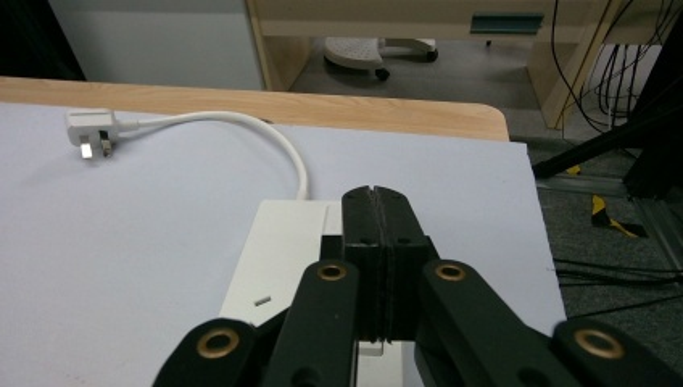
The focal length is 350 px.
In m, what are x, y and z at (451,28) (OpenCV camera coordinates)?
(0.380, -0.565, 1.194)

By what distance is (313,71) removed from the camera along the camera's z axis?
181.3 cm

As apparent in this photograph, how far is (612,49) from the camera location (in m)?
1.185

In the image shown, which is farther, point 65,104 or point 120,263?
point 65,104

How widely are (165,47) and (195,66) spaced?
5.41 inches

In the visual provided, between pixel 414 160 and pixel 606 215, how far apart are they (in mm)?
1028

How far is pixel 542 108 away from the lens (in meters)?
1.391

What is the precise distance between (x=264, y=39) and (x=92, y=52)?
0.791 m

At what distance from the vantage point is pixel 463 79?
5.380 ft

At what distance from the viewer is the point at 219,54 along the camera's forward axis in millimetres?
1429

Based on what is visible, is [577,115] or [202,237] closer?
[202,237]

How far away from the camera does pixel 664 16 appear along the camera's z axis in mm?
1011

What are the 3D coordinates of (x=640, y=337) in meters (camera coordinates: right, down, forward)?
(0.663, 0.320, 0.771)

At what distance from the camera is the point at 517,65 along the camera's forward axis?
1720mm

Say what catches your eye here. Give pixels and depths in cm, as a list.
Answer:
- plug [89, 128]: 28.8 cm

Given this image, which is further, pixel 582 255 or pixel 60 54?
pixel 60 54

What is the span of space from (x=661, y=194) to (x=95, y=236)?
1371mm

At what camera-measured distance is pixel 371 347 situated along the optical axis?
0.476 feet
